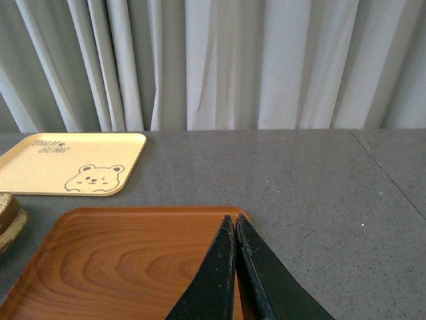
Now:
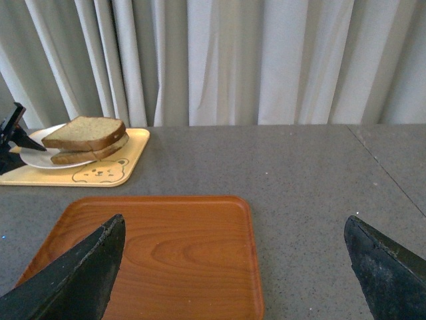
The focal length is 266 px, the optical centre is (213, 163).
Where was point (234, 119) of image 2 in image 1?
[234, 123]
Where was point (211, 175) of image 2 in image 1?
[209, 183]
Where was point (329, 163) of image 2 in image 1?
[332, 170]
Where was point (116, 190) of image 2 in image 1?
[111, 199]
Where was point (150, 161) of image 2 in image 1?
[147, 167]
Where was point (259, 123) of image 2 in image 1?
[260, 128]
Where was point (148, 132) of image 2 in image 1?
[144, 137]
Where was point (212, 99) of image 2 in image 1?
[210, 103]
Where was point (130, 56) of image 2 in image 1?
[125, 58]
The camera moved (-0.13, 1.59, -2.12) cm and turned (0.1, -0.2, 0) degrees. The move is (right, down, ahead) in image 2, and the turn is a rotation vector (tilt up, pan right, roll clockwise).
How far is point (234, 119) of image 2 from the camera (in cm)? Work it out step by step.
Same point in image 1: (234, 123)
Lens distortion: small
Without the rotation = (234, 123) rotated by (-0.1, 0.2, 0) degrees = (235, 123)
Shift in y = 123 − 119 = 4 px, too small to triangulate
Estimated depth ≈ 70.2 cm
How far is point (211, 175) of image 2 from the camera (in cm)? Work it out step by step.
Same point in image 1: (209, 183)
Lens distortion: small
Without the rotation = (209, 183) rotated by (-0.1, 0.2, 0) degrees = (210, 183)
Shift in y = 183 − 175 = 8 px, too small to triangulate
Estimated depth ≈ 53.2 cm
